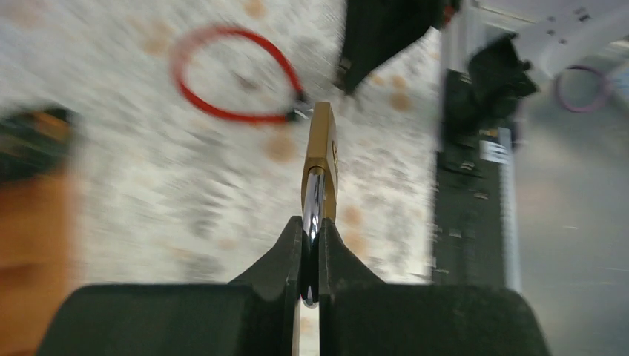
Query: For this image, determine the depth of the point at <460, 219>. No need to be exact.
Result: 47 cm.
Query: farther from camera: the point at <145, 311> than the point at <306, 199>? Write 1 for yes and 0 for no.
Result: 0
Query: How far is the point at <36, 121> from me, looking through this camera? No need to be exact.
Result: 37 cm.
Query: What's the distance to the point at <280, 113> from the camera position? No need to be exact.
Result: 49 cm.
